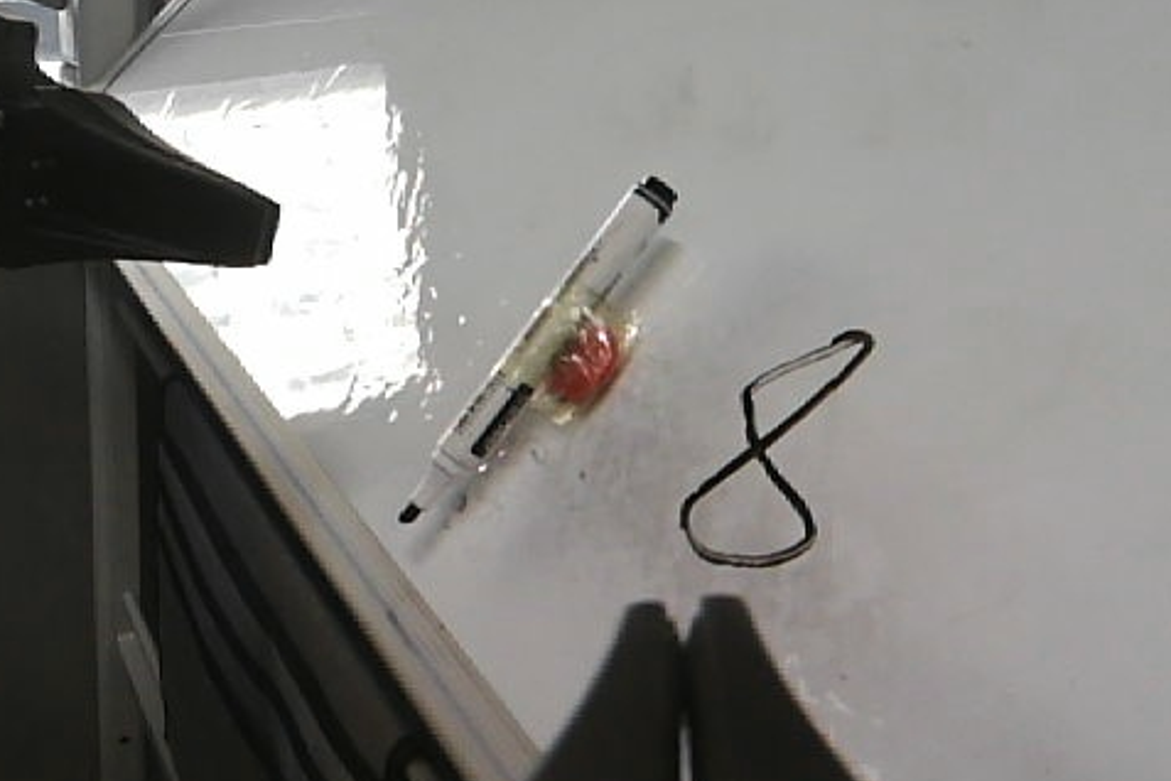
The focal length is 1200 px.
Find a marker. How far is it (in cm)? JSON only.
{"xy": [467, 445], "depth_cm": 38.5}
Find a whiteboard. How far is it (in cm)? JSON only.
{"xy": [1061, 97], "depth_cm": 34.7}
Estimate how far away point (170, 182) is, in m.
0.363
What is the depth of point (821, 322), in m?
0.355
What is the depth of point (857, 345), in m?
0.343
